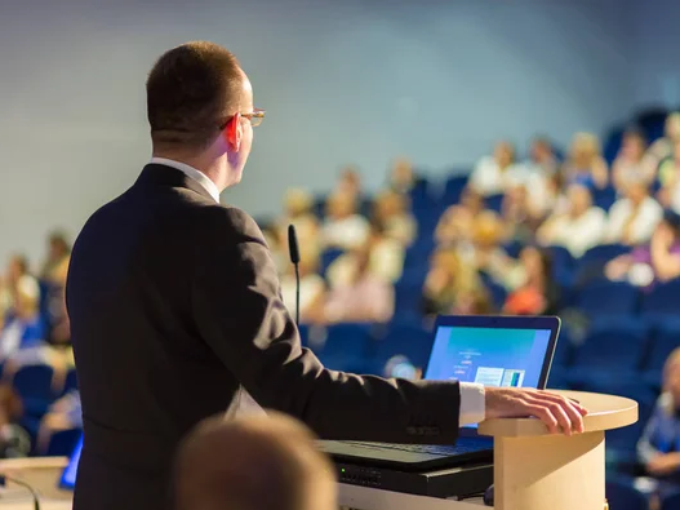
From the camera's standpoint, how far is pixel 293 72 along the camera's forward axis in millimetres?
11389

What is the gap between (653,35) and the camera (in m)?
13.1

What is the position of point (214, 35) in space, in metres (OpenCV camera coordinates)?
(-1.24, -2.18, 10.71)

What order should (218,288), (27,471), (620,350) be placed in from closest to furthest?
1. (218,288)
2. (27,471)
3. (620,350)

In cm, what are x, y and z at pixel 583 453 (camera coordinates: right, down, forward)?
(38, 31, 169)

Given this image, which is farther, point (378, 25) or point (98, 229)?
point (378, 25)

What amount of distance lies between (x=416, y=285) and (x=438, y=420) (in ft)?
21.5

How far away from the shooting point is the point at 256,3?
36.3 ft

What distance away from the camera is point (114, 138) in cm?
1027

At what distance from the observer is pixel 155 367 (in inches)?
61.5

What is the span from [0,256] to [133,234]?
8.68 meters

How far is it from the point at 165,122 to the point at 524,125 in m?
11.5

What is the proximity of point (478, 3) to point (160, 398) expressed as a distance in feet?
38.4

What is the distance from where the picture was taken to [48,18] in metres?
10.1

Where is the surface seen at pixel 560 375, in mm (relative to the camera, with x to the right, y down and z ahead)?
(1286, 699, 6296)

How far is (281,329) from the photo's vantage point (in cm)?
149

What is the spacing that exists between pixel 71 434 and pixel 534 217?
192 inches

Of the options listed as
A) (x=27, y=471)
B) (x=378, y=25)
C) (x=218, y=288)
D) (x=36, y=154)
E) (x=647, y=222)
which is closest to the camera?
(x=218, y=288)

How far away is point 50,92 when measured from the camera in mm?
10041

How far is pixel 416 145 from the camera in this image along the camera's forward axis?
12.2m

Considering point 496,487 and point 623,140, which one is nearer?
point 496,487

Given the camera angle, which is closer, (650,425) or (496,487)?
(496,487)

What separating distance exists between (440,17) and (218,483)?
39.6ft
